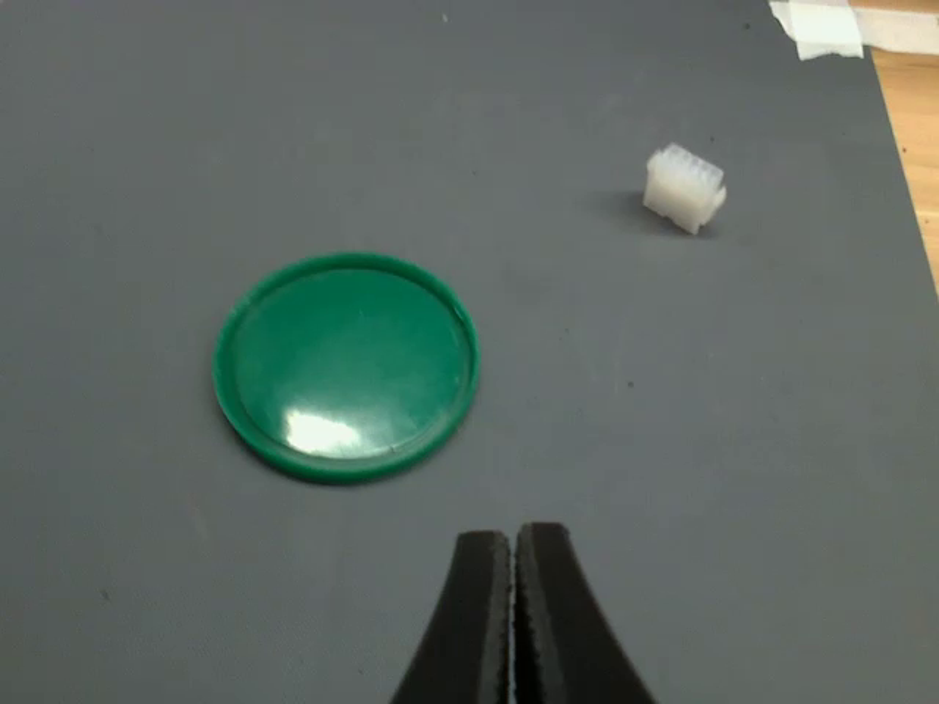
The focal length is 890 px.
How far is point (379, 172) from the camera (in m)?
0.357
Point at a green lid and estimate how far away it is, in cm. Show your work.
Location: (346, 365)
Endpoints: (214, 368), (477, 368)
Apparent span = 477 - 214 = 263 px
Real span ~ 8.6 cm
Distance = focal length * real span / apparent span = 890 * 8.6 / 263 = 29.1 cm
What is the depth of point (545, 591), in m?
0.146
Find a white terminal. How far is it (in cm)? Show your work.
Location: (685, 194)
Endpoints: (647, 166), (717, 208)
Apparent span = sqrt((717 - 647)**2 + (208 - 166)**2) = 82 px
Real span ~ 3.1 cm
Distance = focal length * real span / apparent span = 890 * 3.1 / 82 = 33.6 cm
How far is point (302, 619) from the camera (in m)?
0.254
